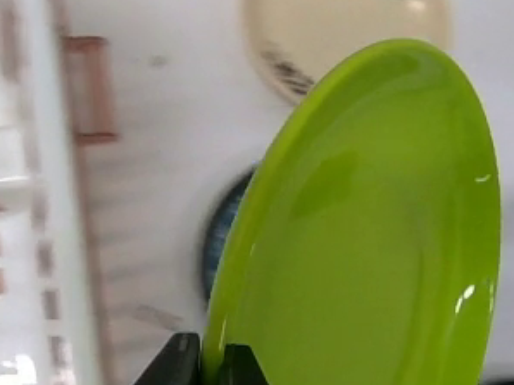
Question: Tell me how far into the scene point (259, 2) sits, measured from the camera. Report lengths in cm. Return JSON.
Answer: {"answer_cm": 47.5}

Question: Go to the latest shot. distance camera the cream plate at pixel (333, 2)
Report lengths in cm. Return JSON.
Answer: {"answer_cm": 49.4}

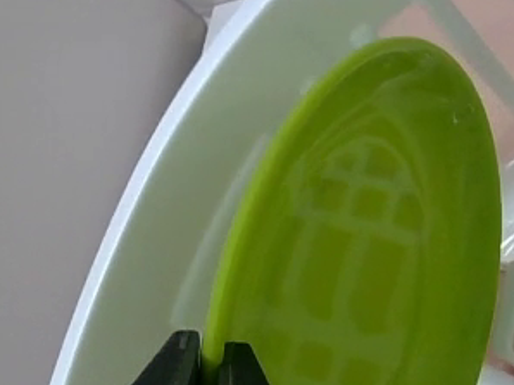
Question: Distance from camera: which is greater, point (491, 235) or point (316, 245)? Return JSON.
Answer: {"answer": "point (491, 235)"}

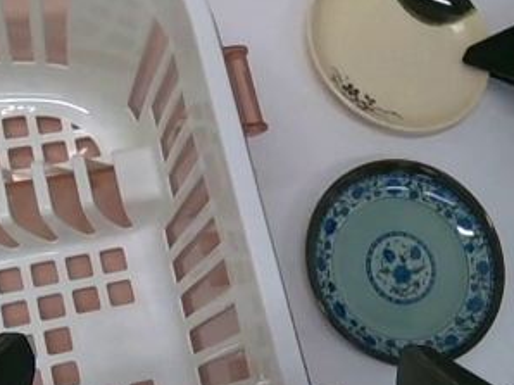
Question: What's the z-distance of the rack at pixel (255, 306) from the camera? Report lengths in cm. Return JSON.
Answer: {"answer_cm": 29.3}

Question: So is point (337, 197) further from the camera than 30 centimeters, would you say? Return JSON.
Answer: {"answer": true}

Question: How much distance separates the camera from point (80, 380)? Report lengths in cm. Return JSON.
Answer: {"answer_cm": 40.1}

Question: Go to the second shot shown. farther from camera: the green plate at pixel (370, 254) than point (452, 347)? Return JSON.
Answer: {"answer": false}

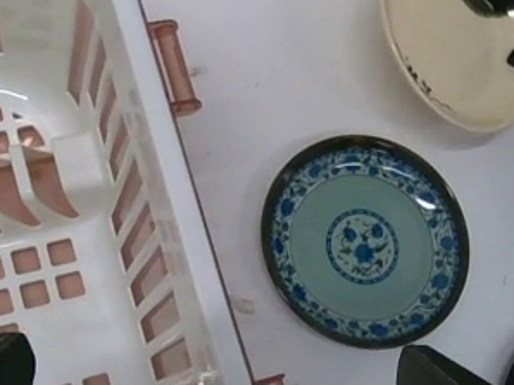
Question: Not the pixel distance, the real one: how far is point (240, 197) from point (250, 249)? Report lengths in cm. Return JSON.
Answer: {"answer_cm": 3.7}

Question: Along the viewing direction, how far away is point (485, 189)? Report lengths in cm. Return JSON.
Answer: {"answer_cm": 51.7}

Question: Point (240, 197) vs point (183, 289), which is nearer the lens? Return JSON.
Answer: {"answer": "point (183, 289)"}

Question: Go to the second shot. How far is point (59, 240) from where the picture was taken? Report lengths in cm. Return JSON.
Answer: {"answer_cm": 43.7}

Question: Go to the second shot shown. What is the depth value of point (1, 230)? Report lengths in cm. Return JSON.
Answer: {"answer_cm": 40.8}

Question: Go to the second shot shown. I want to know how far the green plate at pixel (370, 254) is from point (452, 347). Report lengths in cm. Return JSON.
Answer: {"answer_cm": 5.7}

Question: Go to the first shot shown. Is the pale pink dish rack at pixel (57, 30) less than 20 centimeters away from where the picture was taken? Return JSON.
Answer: {"answer": false}

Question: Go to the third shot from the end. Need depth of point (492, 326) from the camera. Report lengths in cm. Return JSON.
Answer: {"answer_cm": 24.2}

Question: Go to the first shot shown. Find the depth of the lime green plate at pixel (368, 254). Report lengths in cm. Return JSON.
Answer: {"answer_cm": 19.3}

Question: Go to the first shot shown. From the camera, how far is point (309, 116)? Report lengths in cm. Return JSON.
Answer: {"answer_cm": 14.1}

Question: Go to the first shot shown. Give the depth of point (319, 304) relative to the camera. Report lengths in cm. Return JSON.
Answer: {"answer_cm": 17.8}

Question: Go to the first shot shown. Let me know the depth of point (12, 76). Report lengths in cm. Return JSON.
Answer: {"answer_cm": 38.4}

